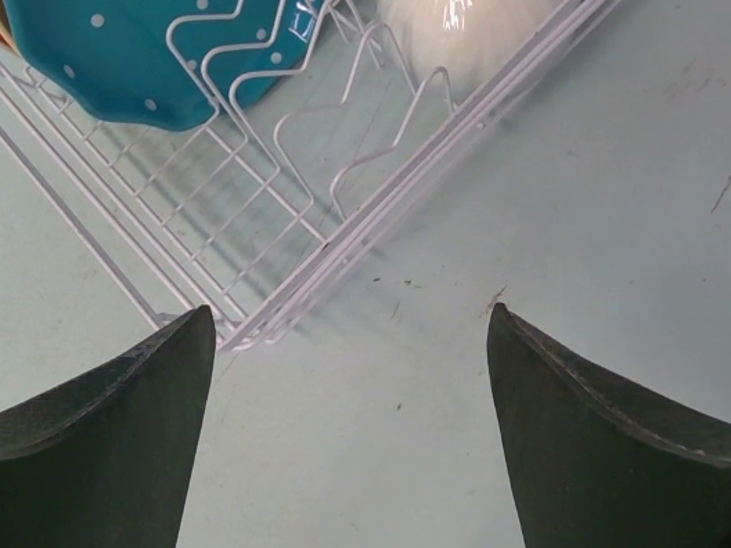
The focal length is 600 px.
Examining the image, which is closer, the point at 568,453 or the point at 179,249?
the point at 568,453

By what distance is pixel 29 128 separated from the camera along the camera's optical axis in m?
0.408

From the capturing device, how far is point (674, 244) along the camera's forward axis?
0.331 m

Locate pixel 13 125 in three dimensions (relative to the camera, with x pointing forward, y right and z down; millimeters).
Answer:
(423, -256, -108)

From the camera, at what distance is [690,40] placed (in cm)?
35.8

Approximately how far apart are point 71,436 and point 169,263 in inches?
12.46

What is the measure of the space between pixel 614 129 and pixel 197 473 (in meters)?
0.315

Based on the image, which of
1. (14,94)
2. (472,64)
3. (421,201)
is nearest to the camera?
(472,64)

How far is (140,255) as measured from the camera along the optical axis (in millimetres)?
371

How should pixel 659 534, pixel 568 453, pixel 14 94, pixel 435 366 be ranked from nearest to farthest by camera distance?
pixel 659 534
pixel 568 453
pixel 435 366
pixel 14 94

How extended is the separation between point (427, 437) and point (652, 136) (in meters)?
0.217

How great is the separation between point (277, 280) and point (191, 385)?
235mm

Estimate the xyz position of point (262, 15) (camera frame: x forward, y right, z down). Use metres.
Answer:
(0.346, -0.061, -0.153)

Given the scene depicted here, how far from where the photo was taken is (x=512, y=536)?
0.309 m

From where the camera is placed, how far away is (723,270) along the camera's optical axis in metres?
0.324

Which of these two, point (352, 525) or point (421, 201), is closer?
point (352, 525)

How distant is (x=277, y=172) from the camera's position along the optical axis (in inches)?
14.79

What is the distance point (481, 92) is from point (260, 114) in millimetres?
154

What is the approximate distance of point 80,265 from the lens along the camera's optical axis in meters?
0.387

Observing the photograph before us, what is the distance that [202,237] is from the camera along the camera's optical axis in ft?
1.240

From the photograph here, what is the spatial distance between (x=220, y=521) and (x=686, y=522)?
0.315m

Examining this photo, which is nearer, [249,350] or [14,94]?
[249,350]

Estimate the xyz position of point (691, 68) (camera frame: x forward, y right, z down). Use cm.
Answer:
(35.4, 19.5, -12.3)
